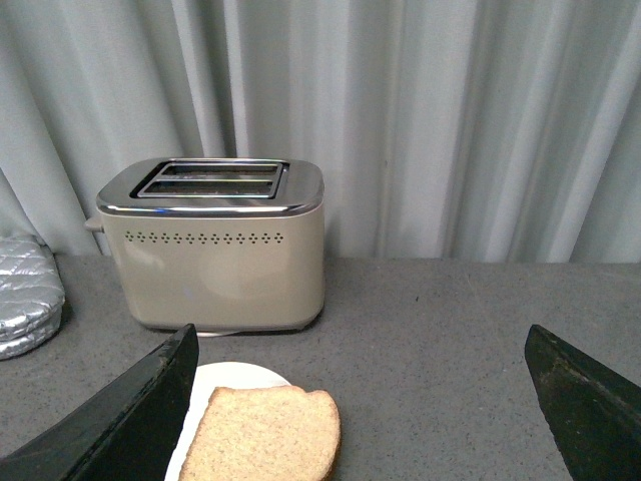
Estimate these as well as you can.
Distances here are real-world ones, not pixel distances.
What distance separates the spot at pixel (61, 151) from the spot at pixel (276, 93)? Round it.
35 cm.
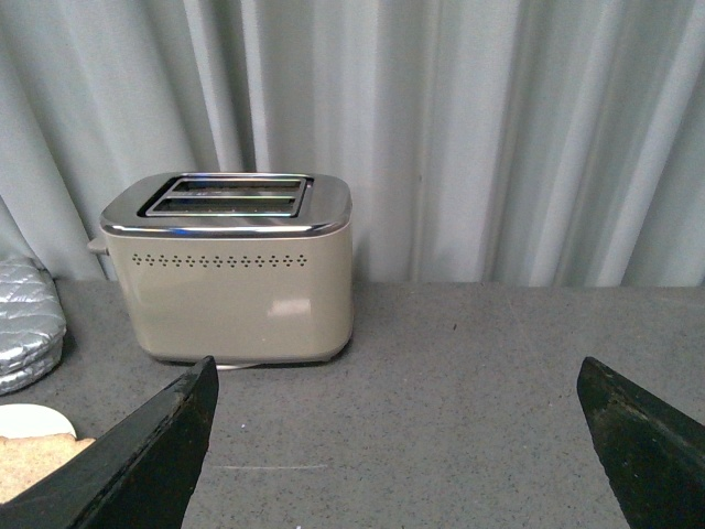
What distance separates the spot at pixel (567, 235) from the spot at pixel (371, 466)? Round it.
45 cm.
